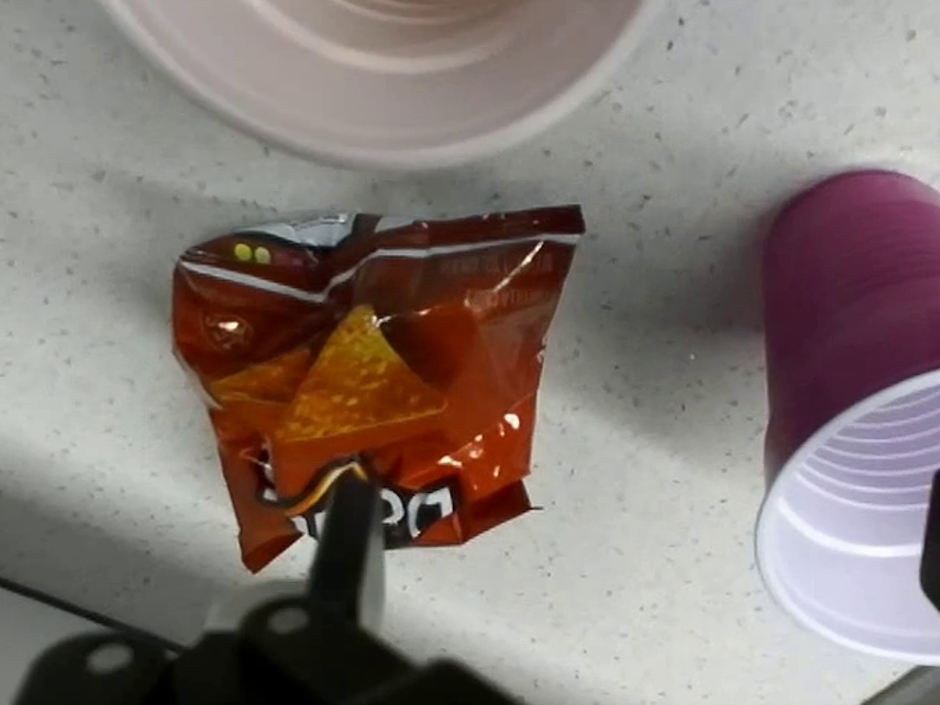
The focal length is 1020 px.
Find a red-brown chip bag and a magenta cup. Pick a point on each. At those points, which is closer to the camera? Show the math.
Red-brown chip bag: pixel (360, 320), depth: about 27.3 cm
Magenta cup: pixel (932, 369), depth: about 19.8 cm
Depths: 19.8 < 27.3
Closer to the camera: magenta cup
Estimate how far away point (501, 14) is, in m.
0.172
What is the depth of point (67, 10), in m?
0.283
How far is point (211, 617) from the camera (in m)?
0.423
